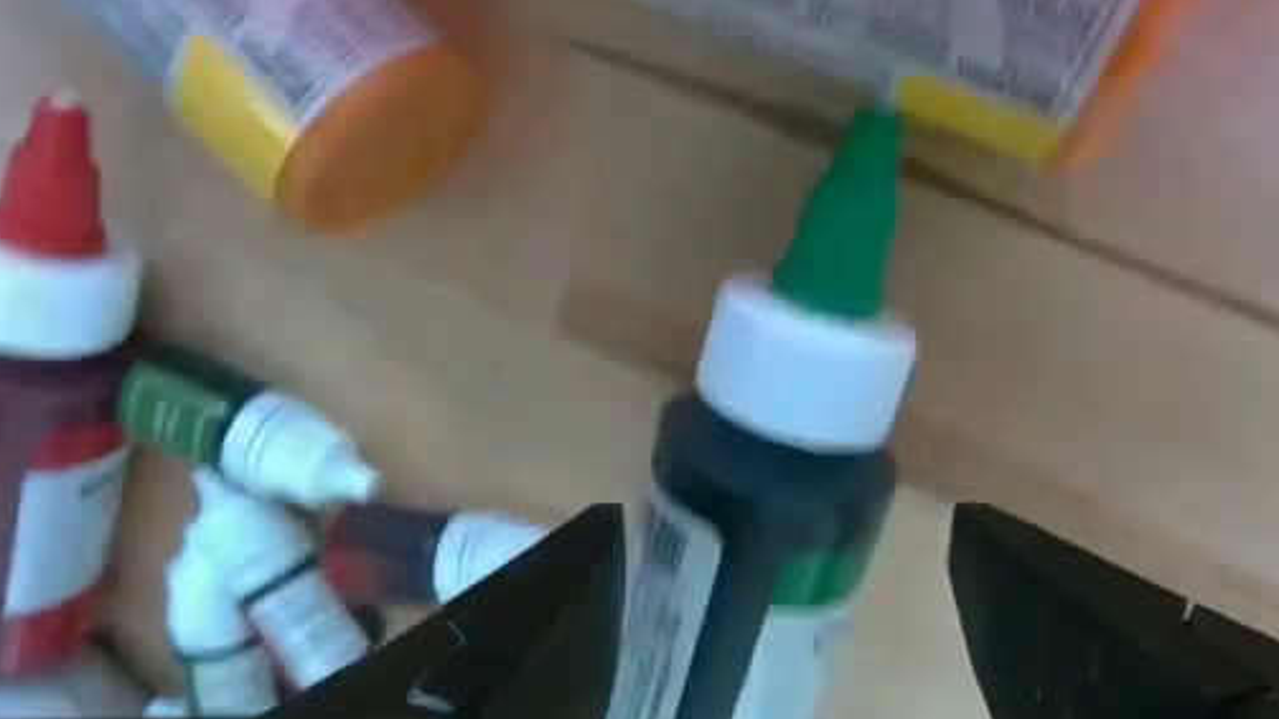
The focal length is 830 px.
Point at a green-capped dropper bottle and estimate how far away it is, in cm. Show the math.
Position in the image: (774, 471)
Endpoints: (652, 467), (880, 520)
Size in pixels = √((880 − 652)² + (520 − 467)²) = 234 px
Real size ≈ 3.1 cm
Depth = focal length × real size ÷ size in pixels = 830 × 3.1 ÷ 234 = 11.0 cm
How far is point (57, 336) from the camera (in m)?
0.137
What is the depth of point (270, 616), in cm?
15.9
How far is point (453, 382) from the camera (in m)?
0.149
